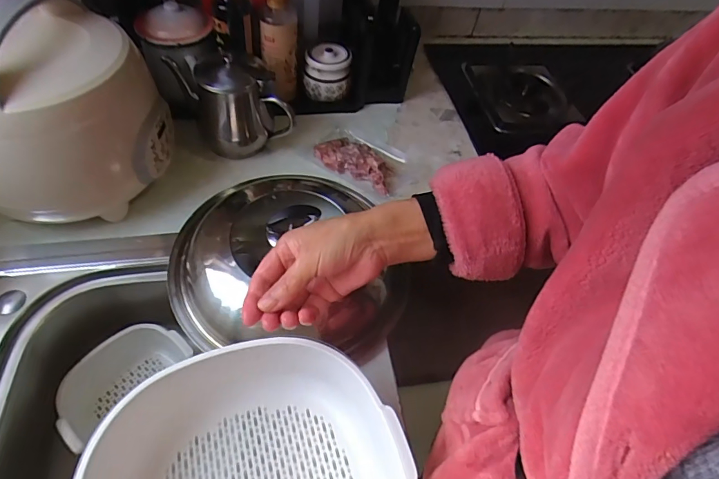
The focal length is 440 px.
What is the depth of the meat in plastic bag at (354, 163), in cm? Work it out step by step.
Edges: (314, 144), (392, 183)
Real size ~ 14.2 cm
Size in pixels = sqrt((392 - 314)**2 + (183 - 144)**2) = 87 px
Depth = focal length * real size / size in pixels = 440 * 14.2 / 87 = 71.8 cm
